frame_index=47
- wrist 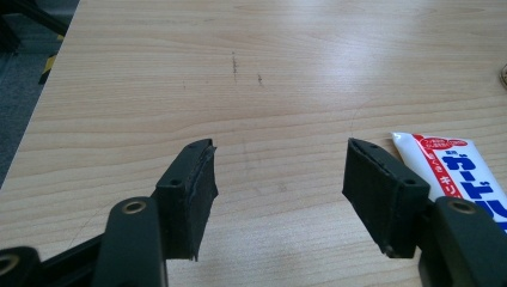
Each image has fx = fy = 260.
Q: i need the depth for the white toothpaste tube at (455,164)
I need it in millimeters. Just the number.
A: 162
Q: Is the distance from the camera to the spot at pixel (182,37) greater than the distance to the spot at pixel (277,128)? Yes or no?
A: Yes
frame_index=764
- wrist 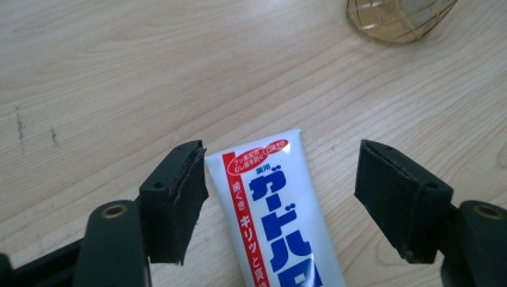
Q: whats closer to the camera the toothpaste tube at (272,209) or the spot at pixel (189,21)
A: toothpaste tube at (272,209)
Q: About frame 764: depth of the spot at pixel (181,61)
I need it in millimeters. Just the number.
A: 199
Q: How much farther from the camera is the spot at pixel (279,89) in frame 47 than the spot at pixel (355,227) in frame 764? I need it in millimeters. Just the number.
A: 69
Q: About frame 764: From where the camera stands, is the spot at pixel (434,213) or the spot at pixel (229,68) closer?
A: spot at pixel (434,213)
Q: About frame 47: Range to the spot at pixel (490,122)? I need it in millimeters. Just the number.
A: 217
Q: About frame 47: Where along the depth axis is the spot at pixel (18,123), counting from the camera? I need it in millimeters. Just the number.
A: 991
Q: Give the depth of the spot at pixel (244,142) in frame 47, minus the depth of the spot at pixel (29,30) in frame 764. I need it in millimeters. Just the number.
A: -34
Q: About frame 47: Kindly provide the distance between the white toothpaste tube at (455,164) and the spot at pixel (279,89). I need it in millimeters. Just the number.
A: 133
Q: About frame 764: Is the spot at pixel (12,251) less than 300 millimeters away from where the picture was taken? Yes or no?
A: Yes
